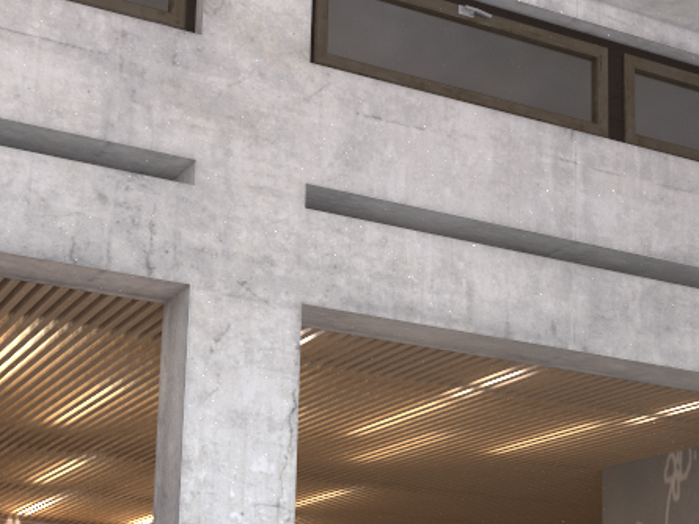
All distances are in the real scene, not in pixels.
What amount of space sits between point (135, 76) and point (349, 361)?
1888 mm

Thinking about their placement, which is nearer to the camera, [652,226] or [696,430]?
[652,226]

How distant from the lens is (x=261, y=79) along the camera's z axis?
6.34 meters

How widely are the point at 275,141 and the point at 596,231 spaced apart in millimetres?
1758

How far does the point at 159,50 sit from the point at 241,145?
52 cm

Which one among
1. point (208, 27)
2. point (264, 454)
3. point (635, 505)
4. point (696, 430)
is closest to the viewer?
point (264, 454)

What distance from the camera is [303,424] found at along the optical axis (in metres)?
8.64

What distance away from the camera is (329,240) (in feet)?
20.6

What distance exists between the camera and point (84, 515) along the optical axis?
1274 cm

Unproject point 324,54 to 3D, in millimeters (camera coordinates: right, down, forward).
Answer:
(-119, -946, 6623)

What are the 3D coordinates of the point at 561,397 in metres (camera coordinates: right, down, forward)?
(1.18, 0.76, 7.70)

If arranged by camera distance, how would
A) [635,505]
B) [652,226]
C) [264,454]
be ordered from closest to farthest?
1. [264,454]
2. [652,226]
3. [635,505]

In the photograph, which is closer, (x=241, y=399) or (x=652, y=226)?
(x=241, y=399)

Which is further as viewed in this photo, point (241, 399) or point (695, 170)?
point (695, 170)

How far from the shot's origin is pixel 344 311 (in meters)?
6.22

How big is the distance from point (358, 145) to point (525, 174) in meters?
0.92

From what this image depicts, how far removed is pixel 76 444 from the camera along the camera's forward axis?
9395mm

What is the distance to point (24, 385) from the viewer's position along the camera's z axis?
309 inches

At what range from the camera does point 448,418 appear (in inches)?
328

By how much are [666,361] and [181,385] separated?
2.60 metres

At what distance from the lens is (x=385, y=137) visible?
259 inches

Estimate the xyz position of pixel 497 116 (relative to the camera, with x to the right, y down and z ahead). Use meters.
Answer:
(0.71, -0.69, 6.91)

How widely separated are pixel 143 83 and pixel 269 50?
647mm
